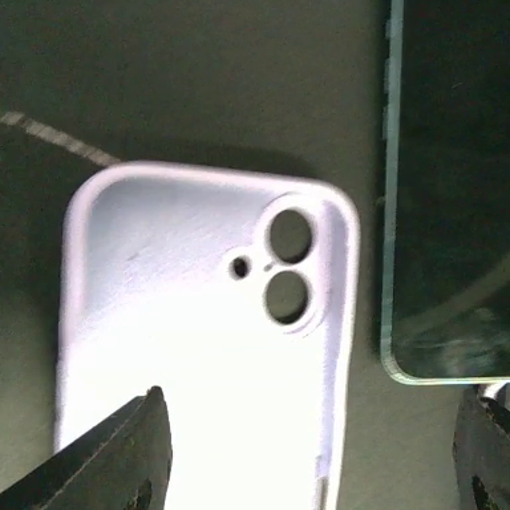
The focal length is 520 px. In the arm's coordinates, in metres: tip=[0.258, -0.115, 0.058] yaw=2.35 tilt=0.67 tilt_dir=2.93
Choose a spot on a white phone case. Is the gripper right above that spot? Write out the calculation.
White phone case: pixel (158, 312)
Going straight down, the gripper lands at: (204, 350)
Error right in the image: about -0.012 m
Error up in the image: about 0.012 m
Image right, in the arm's axes = (cos(yaw), sin(yaw)) = (cos(2.35), sin(2.35)) = (-0.703, 0.711)
Image up, in the arm's axes = (-sin(yaw), cos(yaw)) = (-0.711, -0.703)
Move = error right * image right + error up * image up = -0.012 * (-0.703, 0.711) + 0.012 * (-0.711, -0.703) = (0.000, -0.017) m
Target = tip + move = (0.258, -0.115) + (0.000, -0.017) = (0.258, -0.132) m
Length of the move = sqrt(0.000^2 + (-0.017)^2) = 0.017 m
Lined up (within 0.02 m)? 0.017 < 0.02, so yes
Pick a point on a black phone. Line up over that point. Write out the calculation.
Black phone: pixel (498, 71)
Going straight down, the gripper lands at: (204, 350)
Error right in the image: about 0.101 m
Error up in the image: about 0.083 m
Image right, in the arm's axes = (cos(yaw), sin(yaw)) = (cos(2.35), sin(2.35)) = (-0.703, 0.711)
Image up, in the arm's axes = (-sin(yaw), cos(yaw)) = (-0.711, -0.703)
Move = error right * image right + error up * image up = 0.101 * (-0.703, 0.711) + 0.083 * (-0.711, -0.703) = (-0.130, 0.013) m
Target = tip + move = (0.258, -0.115) + (-0.130, 0.013) = (0.128, -0.102) m
Length of the move = sqrt((-0.130)^2 + 0.013^2) = 0.131 m
Lined up before the move (within 0.02 m)? 0.131 >= 0.02, so no
